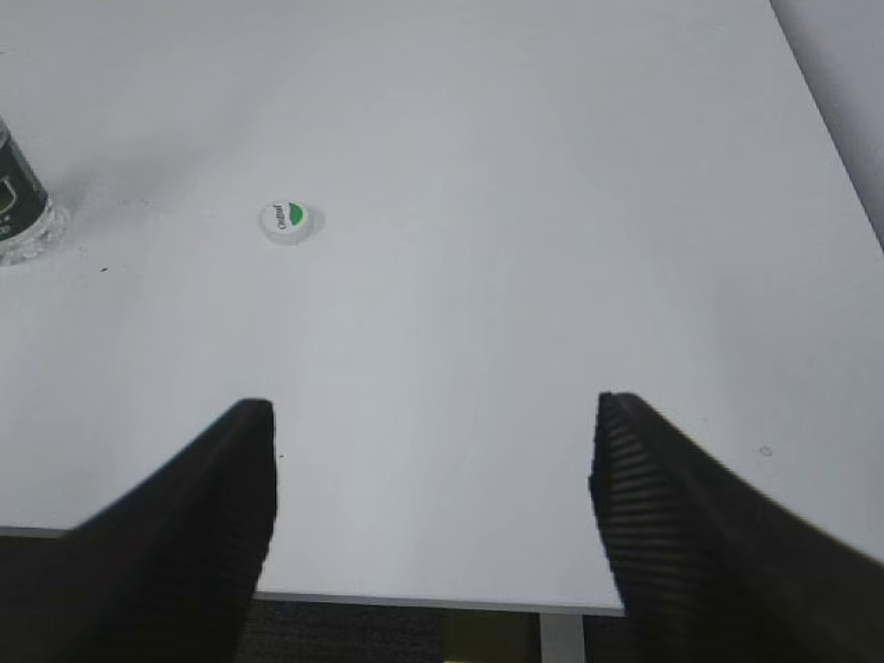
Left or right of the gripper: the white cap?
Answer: left
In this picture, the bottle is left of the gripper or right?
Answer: left
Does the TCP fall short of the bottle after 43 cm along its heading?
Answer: no
